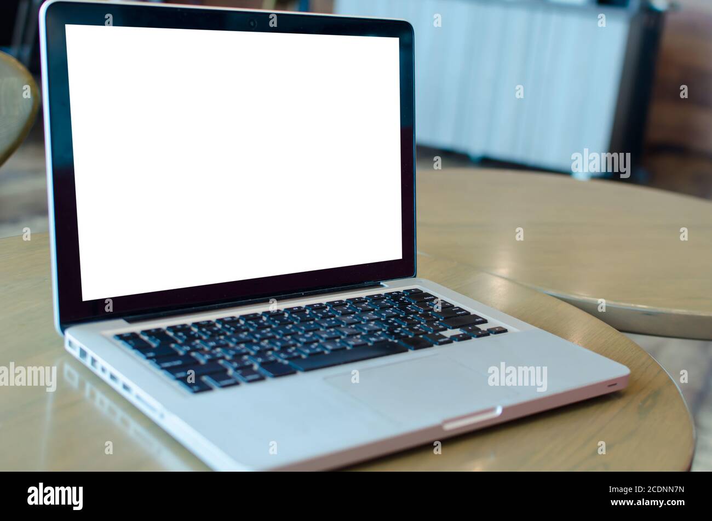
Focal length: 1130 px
<question>which one is more distant the blank white laptop screen or the trackpad</question>
<answer>The blank white laptop screen, I'd say.</answer>
<question>So how far away from us is the point at <166, 13> in this picture?</question>
<answer>Roughly 78.1 centimeters.</answer>
<question>Estimate the camera's range to the black keyboard key @ <348, 356>.</question>
<answer>72.4 centimeters or so.</answer>
<question>How far from the camera would you say the laptop hinge is?</question>
<answer>Approximately 81.0 centimeters.</answer>
<question>So how far away from us is the laptop keyboard in this picture?</question>
<answer>It's roughly 74.3 centimeters from the lens.</answer>
<question>How far into the scene is the point at <221, 206>, counting from the camera?</question>
<answer>The depth is 81.4 centimeters.</answer>
<question>Camera distance of the point at <409, 330>?</question>
<answer>77.6 centimeters.</answer>
<question>what is distance of the point at <79, 374> to the camera</question>
<answer>Roughly 72.3 centimeters from the viewpoint.</answer>
